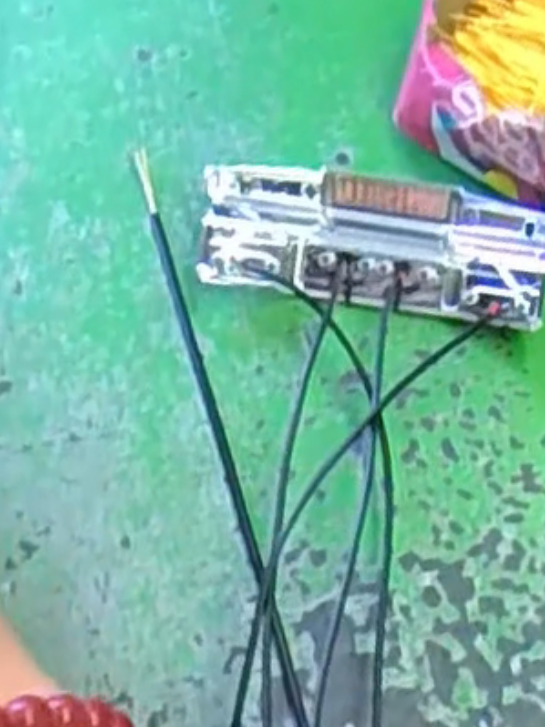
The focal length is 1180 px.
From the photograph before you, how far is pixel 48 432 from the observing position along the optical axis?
32.1 centimetres

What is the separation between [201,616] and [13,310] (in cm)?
10.8

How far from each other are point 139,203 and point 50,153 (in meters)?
0.034

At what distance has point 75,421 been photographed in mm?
322

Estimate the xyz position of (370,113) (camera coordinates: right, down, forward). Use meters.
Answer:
(0.031, -0.078, 0.368)

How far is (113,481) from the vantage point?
312 mm

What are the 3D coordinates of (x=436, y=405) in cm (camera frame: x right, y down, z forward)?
(4.4, 1.1, 31.5)

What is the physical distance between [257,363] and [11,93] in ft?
0.424

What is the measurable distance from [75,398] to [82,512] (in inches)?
1.33

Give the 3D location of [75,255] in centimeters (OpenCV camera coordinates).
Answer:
(-5.6, -3.1, 34.9)

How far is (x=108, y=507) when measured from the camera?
1.013ft

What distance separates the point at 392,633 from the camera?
28.5 centimetres

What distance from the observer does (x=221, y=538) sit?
302 millimetres

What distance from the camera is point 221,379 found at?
12.78 inches

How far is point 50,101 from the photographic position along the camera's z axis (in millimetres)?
380

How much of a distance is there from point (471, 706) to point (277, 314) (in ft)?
0.393

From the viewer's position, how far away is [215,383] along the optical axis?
1.065 ft
